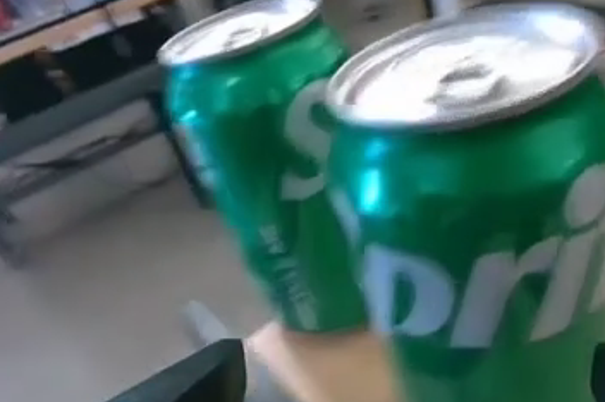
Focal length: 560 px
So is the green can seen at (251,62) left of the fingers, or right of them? Left
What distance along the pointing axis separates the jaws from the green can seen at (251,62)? About 3.1 inches
